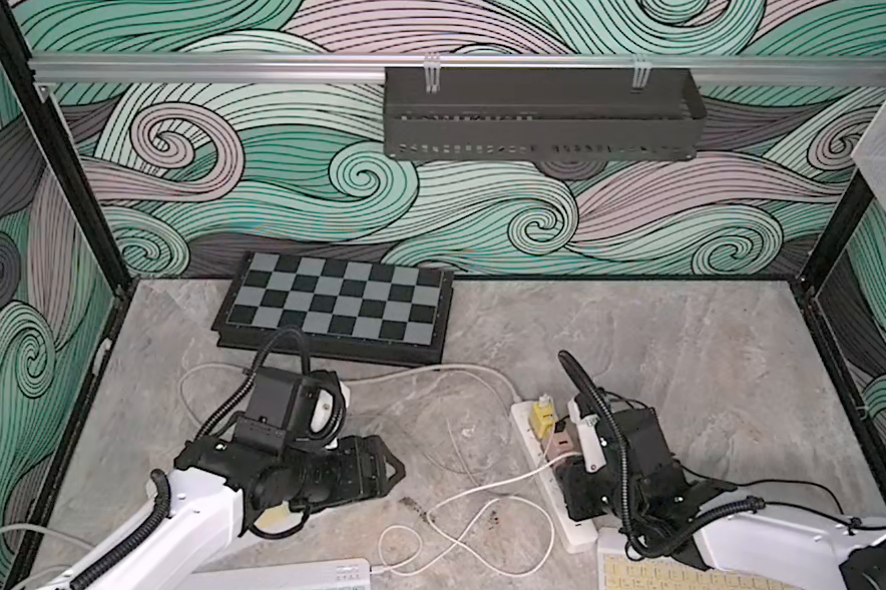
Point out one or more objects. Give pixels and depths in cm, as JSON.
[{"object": "black chessboard", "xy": [342, 304], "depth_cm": 115.7}]
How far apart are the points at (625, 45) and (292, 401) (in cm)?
66.0
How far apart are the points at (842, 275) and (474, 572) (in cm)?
79.3
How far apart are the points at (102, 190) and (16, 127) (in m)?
0.192
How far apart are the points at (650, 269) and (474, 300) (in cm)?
32.1
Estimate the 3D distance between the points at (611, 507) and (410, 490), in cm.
30.5
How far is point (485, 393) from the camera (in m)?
1.086
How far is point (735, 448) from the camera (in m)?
1.031
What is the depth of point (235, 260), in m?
1.228
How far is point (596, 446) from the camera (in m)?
0.745
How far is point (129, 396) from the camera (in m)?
1.092
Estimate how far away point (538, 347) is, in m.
1.157
